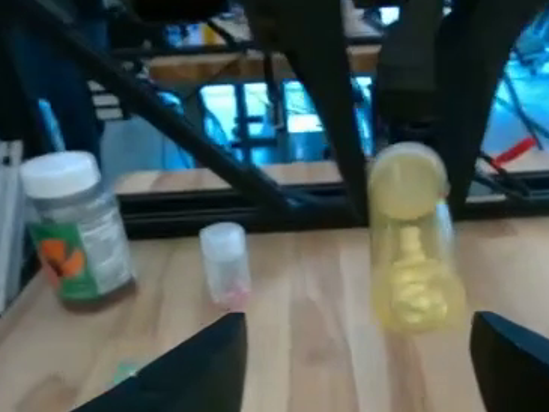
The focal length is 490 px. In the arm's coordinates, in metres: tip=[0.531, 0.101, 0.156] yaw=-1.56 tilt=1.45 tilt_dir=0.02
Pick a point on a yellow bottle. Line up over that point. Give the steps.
Yellow bottle: pixel (415, 281)
Where the gripper would land: below the picture
Offset right in the picture ≈ 0.013 m
Offset up in the picture ≈ 0.020 m
Picture right, in the arm's axes = (cos(yaw), sin(yaw)) = (cos(-1.56), sin(-1.56)) = (0.011, -1.000)
Picture up, in the arm's axes = (-sin(yaw), cos(yaw)) = (1.000, 0.011)
Move = offset right * picture right + offset up * picture up = 0.013 * (0.011, -1.000) + 0.020 * (1.000, 0.011) = (0.020, -0.013) m
Goal = tip + move = (0.531, 0.101) + (0.020, -0.013) = (0.551, 0.088) m
Distance to move = sqrt(0.020^2 + (-0.013)^2) = 0.024 m
Already lined up (within 0.02 m)? 0.024 >= 0.02, so no
